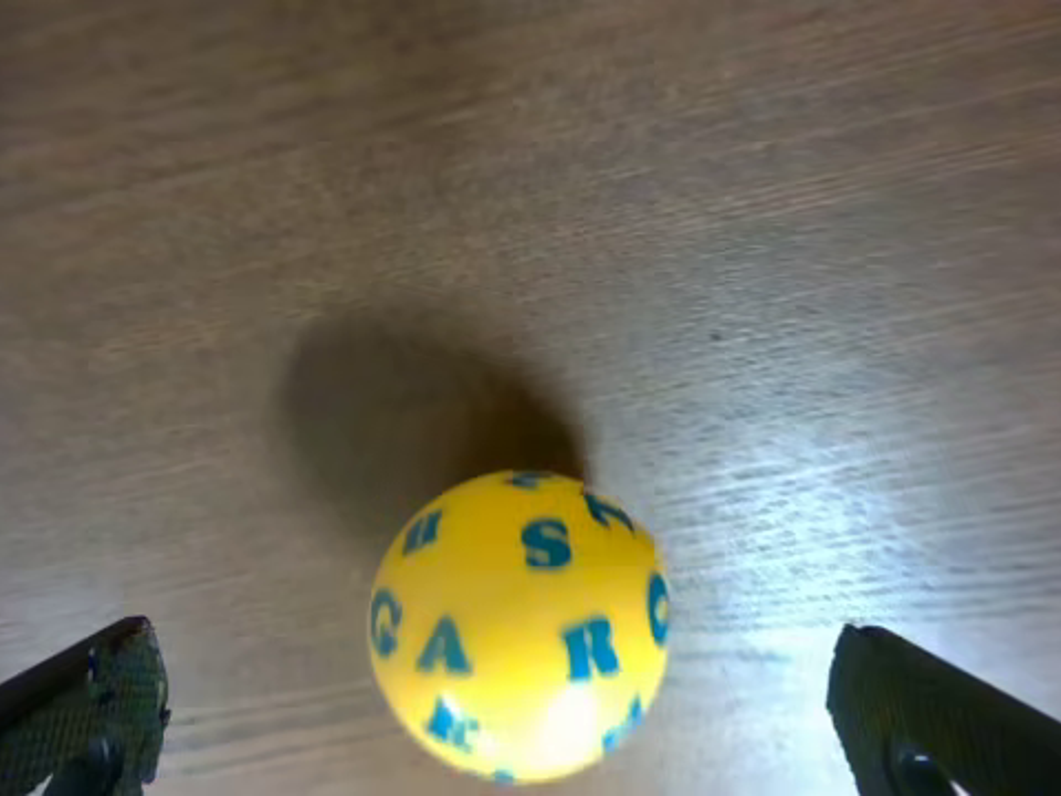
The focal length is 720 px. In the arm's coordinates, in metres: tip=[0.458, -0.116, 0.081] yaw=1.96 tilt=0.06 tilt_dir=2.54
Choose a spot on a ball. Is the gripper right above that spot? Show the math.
Ball: at (520, 600)
Going straight down, the gripper lands at: (489, 399)
Offset right in the image: about 0.005 m
Offset up in the image: about -0.016 m
Image right, in the arm's axes = (cos(yaw), sin(yaw)) = (cos(1.96), sin(1.96)) = (-0.379, 0.925)
Image up, in the arm's axes = (-sin(yaw), cos(yaw)) = (-0.925, -0.379)
Move = offset right * image right + offset up * image up = 0.005 * (-0.379, 0.925) + (-0.016) * (-0.925, -0.379) = (0.013, 0.011) m
Goal = tip + move = (0.458, -0.116) + (0.013, 0.011) = (0.471, -0.105) m
Length of the move = sqrt(0.013^2 + 0.011^2) = 0.017 m
Lined up (within 0.02 m)? 0.017 < 0.02, so yes
